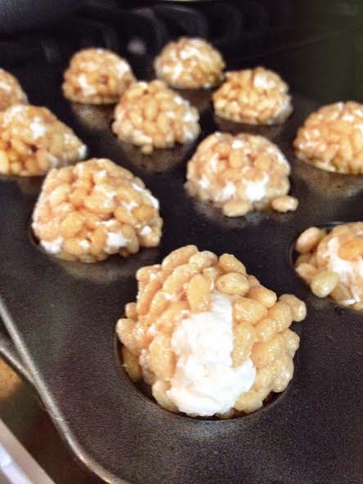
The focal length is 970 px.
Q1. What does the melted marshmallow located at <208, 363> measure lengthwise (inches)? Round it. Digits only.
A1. 1

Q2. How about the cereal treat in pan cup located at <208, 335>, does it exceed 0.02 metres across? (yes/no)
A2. Yes

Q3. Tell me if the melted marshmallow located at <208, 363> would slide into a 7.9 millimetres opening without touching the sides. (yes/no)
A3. No

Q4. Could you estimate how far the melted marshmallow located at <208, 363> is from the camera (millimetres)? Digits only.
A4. 230

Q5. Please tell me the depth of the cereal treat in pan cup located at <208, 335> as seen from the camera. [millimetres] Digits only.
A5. 229

